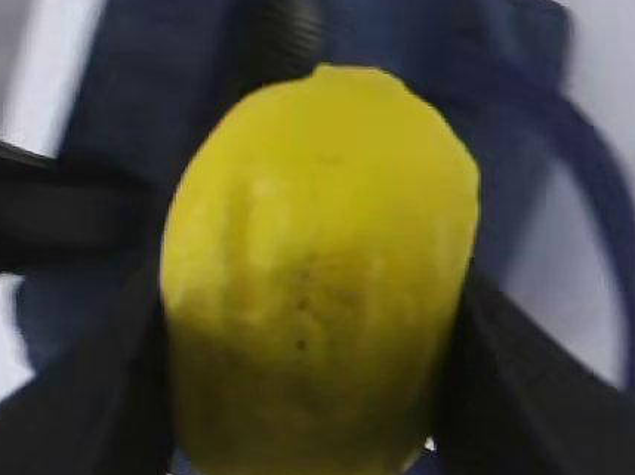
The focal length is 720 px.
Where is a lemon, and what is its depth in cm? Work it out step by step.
Location: (320, 228)
Opposite edges: (161, 256), (451, 324)
Span in pixels = sqrt((451 - 161)^2 + (324 - 256)^2) = 298 px
True span ≈ 4.0 cm
Depth = focal length * true span / span in pixels = 720 * 4.0 / 298 = 9.7 cm
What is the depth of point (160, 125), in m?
0.247
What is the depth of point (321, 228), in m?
0.090
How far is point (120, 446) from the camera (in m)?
0.078
